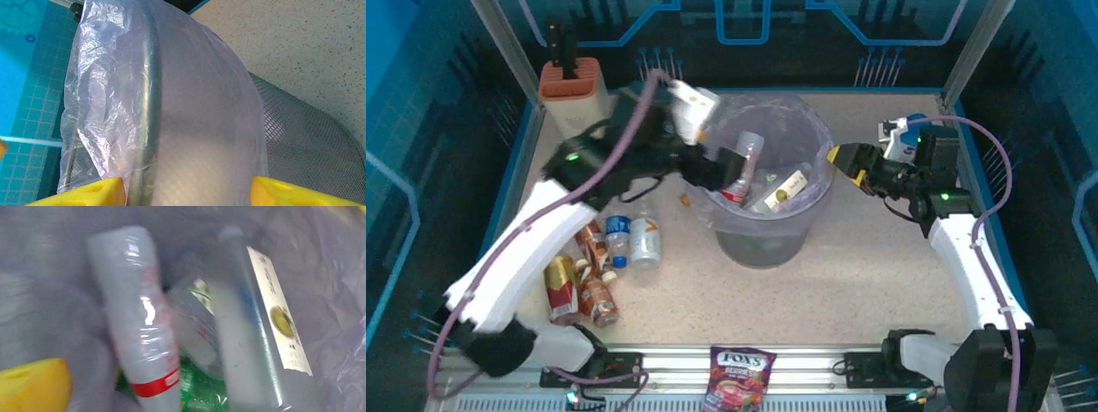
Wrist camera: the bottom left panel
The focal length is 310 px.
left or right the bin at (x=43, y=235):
Left
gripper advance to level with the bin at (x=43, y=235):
0.106 m
